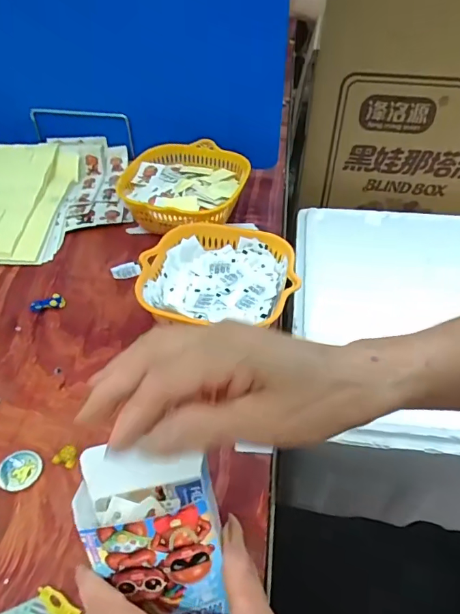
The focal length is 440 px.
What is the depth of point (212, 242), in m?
0.402
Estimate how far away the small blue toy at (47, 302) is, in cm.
46.5
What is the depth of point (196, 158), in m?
0.516
